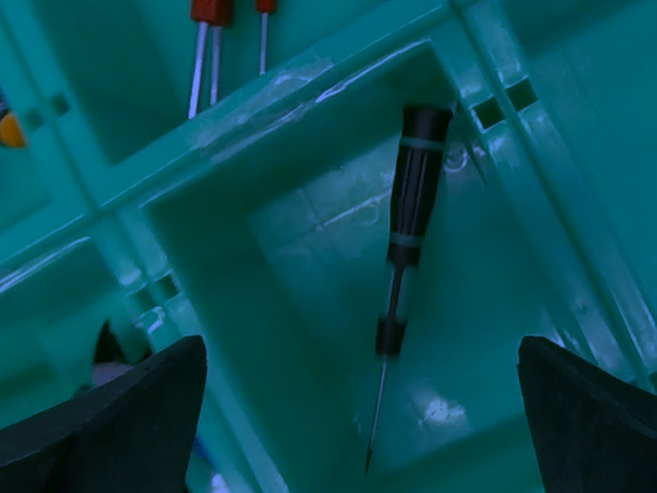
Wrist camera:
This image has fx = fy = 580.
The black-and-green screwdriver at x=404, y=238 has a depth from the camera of 21.8 cm.
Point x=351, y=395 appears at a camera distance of 25.1 cm.
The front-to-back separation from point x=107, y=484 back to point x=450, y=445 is 14.8 cm.
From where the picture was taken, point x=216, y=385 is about 18.2 cm away.
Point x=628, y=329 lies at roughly 15.5 cm from the camera.
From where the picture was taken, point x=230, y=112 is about 16.9 cm away.
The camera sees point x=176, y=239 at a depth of 19.1 cm.
